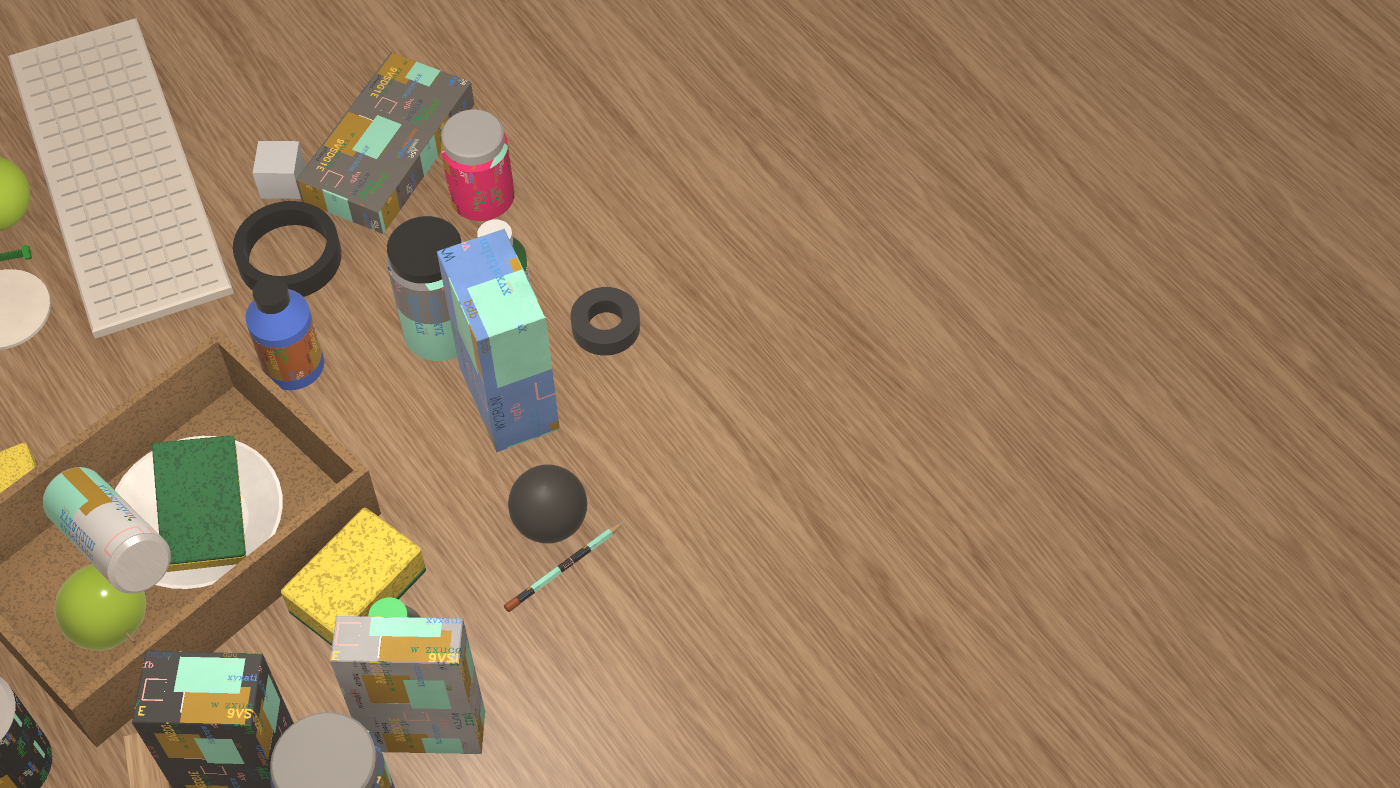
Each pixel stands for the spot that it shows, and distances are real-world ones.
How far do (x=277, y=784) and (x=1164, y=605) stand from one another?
2.412 feet

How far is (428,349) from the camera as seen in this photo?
1793 millimetres

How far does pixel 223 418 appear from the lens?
1.78 meters

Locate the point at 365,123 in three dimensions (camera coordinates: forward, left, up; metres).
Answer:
(1.918, 0.318, 0.258)

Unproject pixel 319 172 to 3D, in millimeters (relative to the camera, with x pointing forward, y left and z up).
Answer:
(1887, 356, 207)

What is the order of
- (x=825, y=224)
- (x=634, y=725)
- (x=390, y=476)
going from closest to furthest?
(x=634, y=725)
(x=390, y=476)
(x=825, y=224)

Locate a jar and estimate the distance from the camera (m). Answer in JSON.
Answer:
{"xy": [422, 285], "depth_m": 1.715}

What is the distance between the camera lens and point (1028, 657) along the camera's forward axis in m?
1.66

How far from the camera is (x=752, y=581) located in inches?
66.74

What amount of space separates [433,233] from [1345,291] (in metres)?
0.83

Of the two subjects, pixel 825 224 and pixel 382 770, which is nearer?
pixel 382 770

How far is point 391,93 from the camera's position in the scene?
76.29 inches

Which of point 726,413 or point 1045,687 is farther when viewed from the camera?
point 726,413

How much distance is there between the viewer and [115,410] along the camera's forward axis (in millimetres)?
1701

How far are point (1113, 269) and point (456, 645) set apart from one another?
0.75 metres

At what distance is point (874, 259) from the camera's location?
187.2cm

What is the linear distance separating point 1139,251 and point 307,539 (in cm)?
80.4

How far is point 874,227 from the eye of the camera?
6.208 ft
